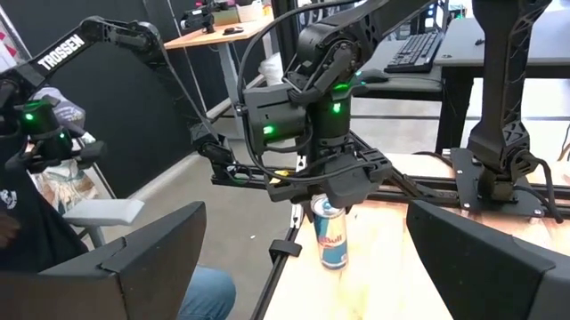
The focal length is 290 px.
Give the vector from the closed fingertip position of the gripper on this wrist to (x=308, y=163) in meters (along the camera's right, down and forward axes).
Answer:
(0.025, -0.017, 0.283)

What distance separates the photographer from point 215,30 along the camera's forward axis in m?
2.33

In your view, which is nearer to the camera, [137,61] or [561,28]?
[561,28]

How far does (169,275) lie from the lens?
7.8 cm

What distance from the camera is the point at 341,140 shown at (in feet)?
1.19

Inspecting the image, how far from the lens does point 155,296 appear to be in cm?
7.2

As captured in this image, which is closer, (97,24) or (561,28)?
(97,24)

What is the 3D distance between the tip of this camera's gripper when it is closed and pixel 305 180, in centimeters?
24.3

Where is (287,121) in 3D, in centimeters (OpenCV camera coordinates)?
(0.5, -4.6, 32.8)

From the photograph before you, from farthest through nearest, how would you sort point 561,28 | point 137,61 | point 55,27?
1. point 137,61
2. point 55,27
3. point 561,28

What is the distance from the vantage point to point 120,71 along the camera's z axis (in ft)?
6.79

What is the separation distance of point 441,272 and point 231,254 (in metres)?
1.68

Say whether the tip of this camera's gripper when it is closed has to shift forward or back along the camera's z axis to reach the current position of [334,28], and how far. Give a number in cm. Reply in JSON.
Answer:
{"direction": "forward", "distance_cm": 19.0}

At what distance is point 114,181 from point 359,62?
2.28 meters

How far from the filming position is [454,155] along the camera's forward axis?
2.179ft

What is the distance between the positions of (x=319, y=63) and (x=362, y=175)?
0.483ft

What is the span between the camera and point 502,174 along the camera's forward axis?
0.50 m

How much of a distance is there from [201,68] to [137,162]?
1.22 meters

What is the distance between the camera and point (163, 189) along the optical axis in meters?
2.33

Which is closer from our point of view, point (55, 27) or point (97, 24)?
point (97, 24)

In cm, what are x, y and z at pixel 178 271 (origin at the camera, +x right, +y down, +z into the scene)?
(-3.0, 3.2, 8.3)

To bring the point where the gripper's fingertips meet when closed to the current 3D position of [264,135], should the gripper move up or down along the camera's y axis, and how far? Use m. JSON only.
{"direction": "up", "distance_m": 0.048}

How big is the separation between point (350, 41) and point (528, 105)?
297.0 cm

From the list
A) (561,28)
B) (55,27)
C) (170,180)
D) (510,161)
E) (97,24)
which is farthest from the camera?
(170,180)

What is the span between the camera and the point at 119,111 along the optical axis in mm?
2105

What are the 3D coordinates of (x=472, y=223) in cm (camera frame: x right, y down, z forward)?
(5.6, 1.8, 8.3)

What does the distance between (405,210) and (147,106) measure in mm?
2228
